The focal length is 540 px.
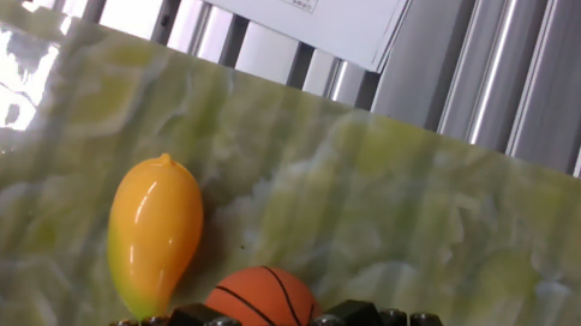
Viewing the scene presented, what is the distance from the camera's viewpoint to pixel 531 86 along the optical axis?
0.991 feet

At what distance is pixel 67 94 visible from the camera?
0.299 m

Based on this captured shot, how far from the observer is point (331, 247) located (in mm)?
294

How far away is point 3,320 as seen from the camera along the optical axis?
290mm

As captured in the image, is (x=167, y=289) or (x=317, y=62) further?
(x=317, y=62)

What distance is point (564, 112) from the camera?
0.301 meters

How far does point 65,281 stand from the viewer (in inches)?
11.49

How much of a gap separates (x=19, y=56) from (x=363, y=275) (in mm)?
224

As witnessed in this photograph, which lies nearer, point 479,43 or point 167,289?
point 167,289

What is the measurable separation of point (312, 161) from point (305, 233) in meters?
0.039

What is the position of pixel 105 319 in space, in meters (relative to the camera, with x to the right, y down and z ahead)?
(-0.099, 0.084, 0.291)

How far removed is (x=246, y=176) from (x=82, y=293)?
0.353 ft

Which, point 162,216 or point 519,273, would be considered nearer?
point 162,216

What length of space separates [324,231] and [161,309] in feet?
0.307

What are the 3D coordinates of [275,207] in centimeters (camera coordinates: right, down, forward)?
(-0.8, 2.5, 29.5)

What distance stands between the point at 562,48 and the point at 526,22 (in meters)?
0.025

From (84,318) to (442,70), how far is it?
237mm

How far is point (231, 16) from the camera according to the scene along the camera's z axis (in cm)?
30.3

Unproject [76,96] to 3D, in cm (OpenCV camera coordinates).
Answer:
(-11.8, -3.7, 29.9)

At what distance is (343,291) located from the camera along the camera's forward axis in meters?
0.293

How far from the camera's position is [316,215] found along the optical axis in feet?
0.969
